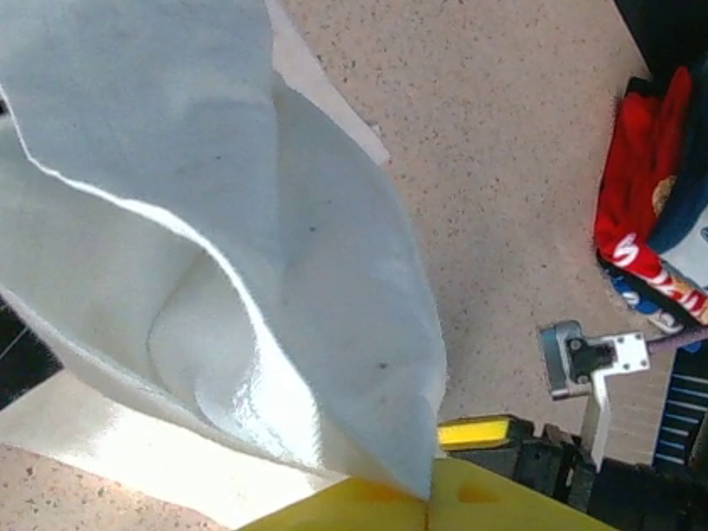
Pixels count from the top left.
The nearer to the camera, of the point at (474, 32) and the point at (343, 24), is the point at (343, 24).
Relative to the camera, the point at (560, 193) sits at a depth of fifty-eight centimetres.
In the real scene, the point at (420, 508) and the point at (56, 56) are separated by nine centimetres, point to point.
